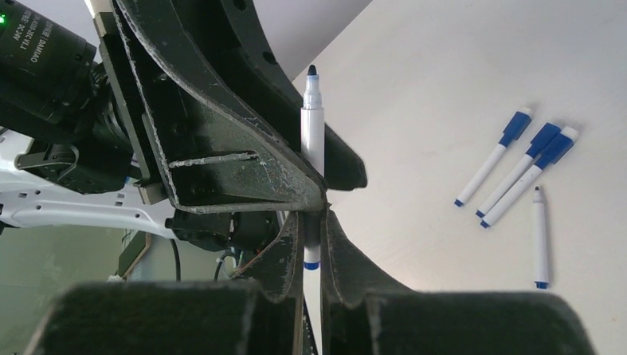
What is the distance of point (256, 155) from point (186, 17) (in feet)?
0.26

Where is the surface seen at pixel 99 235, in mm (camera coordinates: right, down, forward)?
(-723, 197, 1163)

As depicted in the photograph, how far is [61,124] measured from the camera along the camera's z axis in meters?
0.21

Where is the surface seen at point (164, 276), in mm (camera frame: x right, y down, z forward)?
(-314, 208, 724)

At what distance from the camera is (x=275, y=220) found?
1.726ft

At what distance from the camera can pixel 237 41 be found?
0.17 metres

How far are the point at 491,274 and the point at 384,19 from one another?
1.279 ft

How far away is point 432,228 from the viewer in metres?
0.36

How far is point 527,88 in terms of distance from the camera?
33.6 cm

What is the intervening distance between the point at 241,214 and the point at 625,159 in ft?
1.36

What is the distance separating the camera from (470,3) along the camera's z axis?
41.6cm

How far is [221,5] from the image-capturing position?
16.5 centimetres

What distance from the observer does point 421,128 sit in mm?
408

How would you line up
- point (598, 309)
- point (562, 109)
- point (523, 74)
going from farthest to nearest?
point (523, 74), point (562, 109), point (598, 309)

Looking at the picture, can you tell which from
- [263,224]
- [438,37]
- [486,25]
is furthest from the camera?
[263,224]

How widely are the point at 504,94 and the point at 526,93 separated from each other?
0.067 feet

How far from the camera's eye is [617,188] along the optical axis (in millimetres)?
264

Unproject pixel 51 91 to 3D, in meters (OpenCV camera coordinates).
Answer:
(-0.145, -0.048, 0.190)

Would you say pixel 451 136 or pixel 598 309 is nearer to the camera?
pixel 598 309

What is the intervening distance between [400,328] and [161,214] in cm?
44.3

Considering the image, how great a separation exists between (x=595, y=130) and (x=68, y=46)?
15.40 inches

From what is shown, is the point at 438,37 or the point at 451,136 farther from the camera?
the point at 438,37

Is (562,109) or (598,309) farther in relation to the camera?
(562,109)
